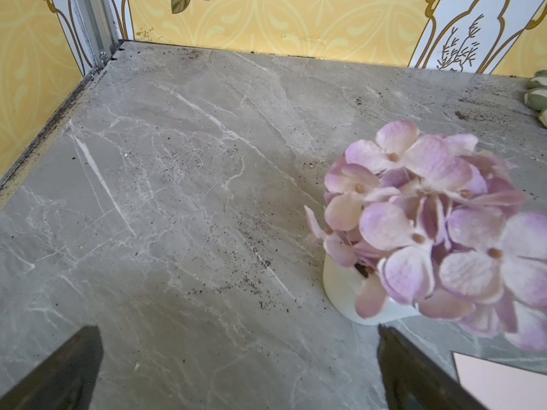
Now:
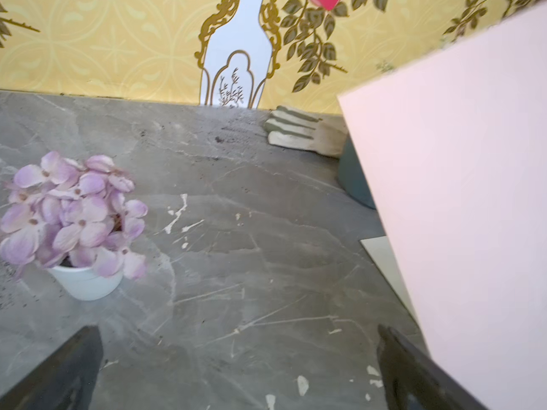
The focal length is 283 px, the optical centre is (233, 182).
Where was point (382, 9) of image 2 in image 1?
out of view
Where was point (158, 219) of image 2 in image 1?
hidden
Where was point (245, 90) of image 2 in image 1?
[483, 48]
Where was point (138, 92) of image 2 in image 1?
[336, 50]
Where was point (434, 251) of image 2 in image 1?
out of view
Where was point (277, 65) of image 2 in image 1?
out of view
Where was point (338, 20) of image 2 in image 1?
out of view
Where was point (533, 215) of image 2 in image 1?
out of view
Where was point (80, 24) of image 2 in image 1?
out of view
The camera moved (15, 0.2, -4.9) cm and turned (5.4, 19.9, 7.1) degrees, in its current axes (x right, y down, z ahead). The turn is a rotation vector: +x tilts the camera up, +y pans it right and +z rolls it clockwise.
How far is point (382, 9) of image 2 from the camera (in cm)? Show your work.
In image 1: out of view, so can't triangulate
Estimated depth ≈ 52.7 cm
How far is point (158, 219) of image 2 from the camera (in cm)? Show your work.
In image 1: hidden, so can't triangulate
Estimated depth ≈ 31.6 cm
